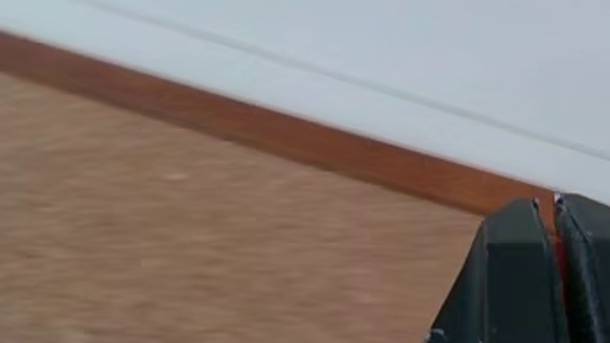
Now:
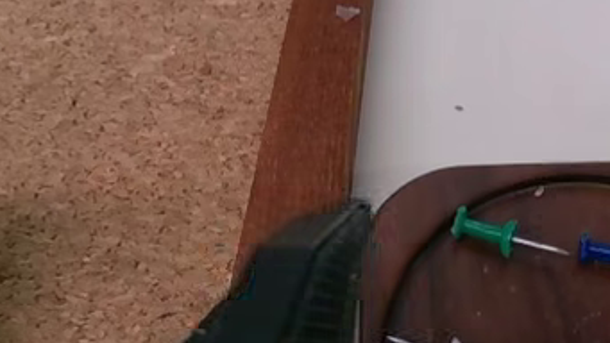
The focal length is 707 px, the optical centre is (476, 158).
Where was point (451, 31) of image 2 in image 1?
out of view
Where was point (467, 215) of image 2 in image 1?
out of view
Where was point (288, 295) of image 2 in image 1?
on the gripper
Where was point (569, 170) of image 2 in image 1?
out of view
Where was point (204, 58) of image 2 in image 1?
out of view
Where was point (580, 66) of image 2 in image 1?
out of view
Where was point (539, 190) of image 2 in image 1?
out of view
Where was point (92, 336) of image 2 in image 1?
out of view
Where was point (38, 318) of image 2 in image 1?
out of view
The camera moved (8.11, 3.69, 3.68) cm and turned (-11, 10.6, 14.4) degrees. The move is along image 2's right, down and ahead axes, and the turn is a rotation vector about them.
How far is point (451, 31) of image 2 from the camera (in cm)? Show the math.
Match in image 1: out of view, so can't triangulate
Estimated depth ~ 19.7 cm
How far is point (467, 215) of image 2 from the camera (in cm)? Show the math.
Match in image 1: out of view, so can't triangulate
Estimated depth ~ 14.7 cm
